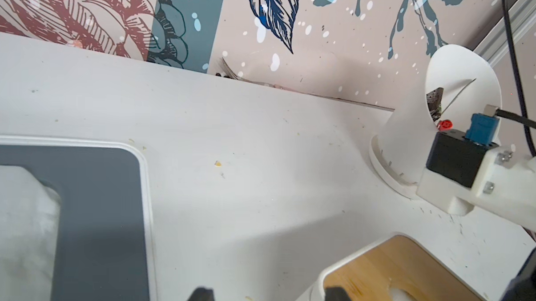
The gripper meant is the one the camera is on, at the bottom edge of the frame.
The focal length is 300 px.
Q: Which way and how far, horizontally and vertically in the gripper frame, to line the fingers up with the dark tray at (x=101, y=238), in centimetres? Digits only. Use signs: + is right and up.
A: (-12.4, -7.5)
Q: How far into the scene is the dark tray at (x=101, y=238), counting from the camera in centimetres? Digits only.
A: 21.6
